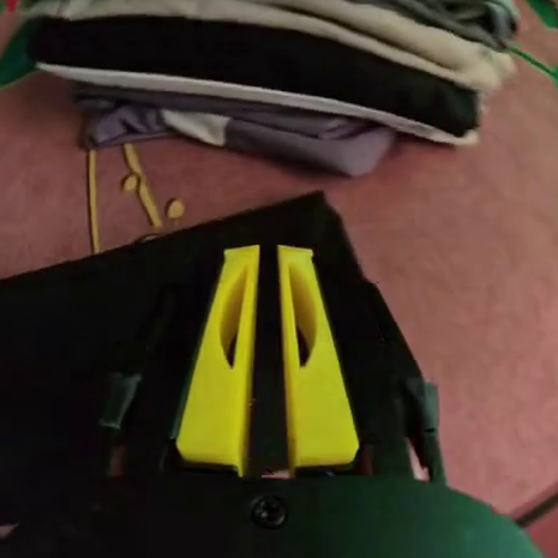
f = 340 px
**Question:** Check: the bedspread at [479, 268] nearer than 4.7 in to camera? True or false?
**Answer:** false

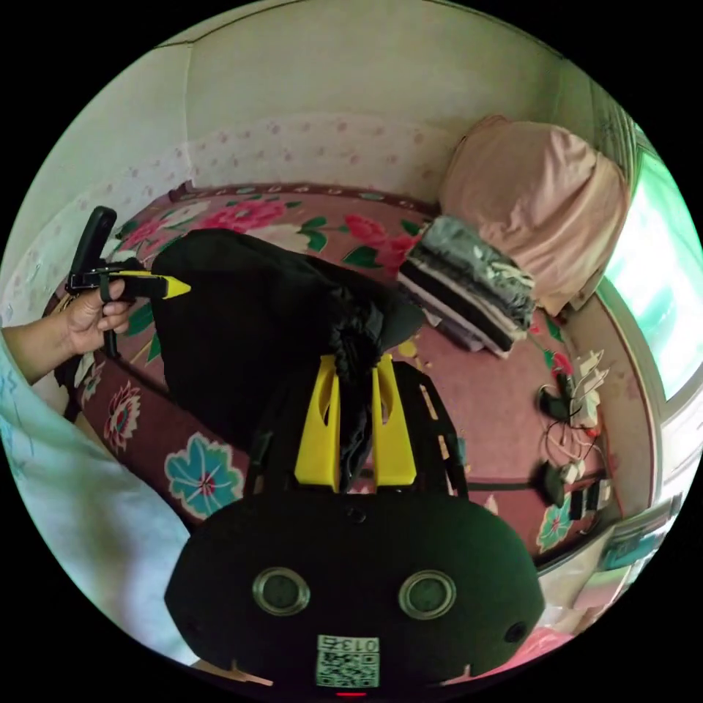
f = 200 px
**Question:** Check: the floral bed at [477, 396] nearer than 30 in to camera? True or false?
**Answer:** true

